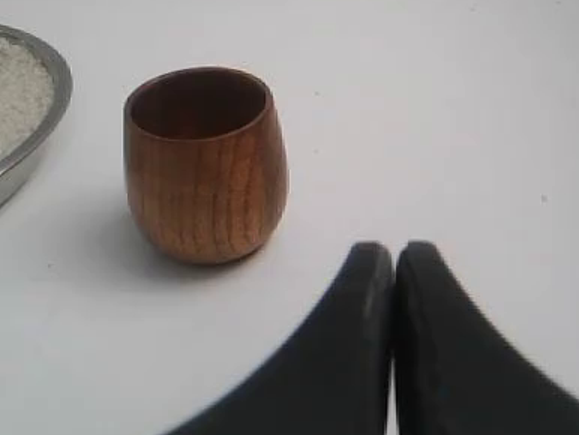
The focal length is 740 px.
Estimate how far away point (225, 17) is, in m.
0.59
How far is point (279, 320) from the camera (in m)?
0.34
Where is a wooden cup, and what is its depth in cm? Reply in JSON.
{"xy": [204, 165], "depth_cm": 31.6}
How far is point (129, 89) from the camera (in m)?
0.49
